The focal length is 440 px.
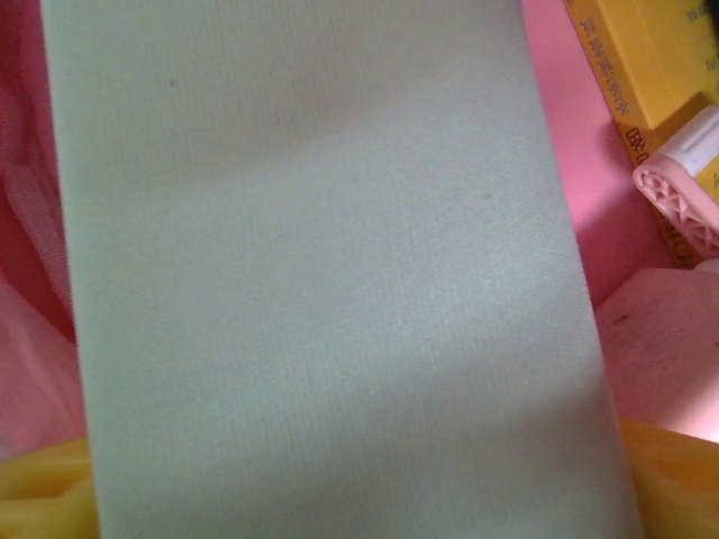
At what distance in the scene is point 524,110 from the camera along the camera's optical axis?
5.7cm

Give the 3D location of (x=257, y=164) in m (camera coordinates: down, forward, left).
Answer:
(-0.013, 0.054, 0.013)

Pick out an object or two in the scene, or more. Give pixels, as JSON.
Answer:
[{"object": "yellow book", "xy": [651, 56]}]

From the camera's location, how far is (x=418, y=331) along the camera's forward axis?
54 millimetres

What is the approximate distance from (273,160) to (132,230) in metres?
0.02

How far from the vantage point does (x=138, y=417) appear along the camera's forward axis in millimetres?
51

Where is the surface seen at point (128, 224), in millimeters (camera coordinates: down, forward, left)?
(-5, 52, 28)

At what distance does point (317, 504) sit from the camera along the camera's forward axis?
0.05 meters

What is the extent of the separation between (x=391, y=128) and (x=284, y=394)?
3.5 centimetres

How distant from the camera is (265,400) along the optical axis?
0.171ft

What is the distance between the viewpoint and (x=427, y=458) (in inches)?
2.10

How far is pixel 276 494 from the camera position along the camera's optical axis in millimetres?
51

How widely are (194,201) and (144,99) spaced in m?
0.01

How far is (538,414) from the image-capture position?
0.06 m
